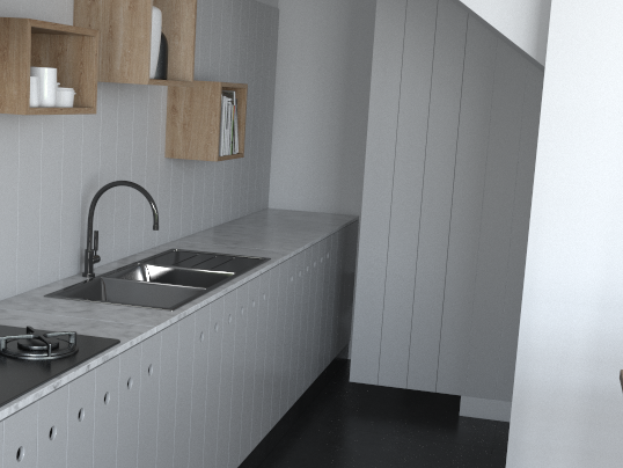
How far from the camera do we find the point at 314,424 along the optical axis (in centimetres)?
500

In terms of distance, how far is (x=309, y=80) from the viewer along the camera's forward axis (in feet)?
20.2

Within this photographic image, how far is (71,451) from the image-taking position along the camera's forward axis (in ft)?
8.29

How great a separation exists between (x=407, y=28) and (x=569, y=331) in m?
1.91

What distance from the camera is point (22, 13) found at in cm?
323

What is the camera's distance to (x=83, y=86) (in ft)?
10.6

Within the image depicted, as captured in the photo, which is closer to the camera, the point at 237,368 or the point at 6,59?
the point at 6,59

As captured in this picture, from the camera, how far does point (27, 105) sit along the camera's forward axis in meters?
2.82

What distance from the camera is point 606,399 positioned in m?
3.91

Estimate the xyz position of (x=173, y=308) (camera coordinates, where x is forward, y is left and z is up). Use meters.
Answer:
(3.27, 0.44, -0.24)

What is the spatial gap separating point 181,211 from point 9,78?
2.02m

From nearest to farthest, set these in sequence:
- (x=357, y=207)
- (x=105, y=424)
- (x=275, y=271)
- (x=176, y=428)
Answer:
(x=105, y=424) → (x=176, y=428) → (x=275, y=271) → (x=357, y=207)

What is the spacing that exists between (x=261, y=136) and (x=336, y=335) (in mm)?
1243

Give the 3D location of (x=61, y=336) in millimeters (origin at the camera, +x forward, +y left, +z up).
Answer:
(2819, 691, -284)

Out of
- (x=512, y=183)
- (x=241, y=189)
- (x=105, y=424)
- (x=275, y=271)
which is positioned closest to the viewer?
(x=105, y=424)

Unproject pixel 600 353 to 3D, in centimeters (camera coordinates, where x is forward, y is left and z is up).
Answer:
(390, -110, -46)

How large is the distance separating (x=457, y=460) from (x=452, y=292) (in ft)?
3.10

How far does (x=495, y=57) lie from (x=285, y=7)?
1.59 meters

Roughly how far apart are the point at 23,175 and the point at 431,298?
8.29 feet

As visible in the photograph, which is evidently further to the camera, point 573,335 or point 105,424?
point 573,335

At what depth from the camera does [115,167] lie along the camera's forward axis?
4020 millimetres

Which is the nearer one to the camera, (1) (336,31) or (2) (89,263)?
(2) (89,263)

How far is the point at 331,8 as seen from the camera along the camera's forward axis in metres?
6.06
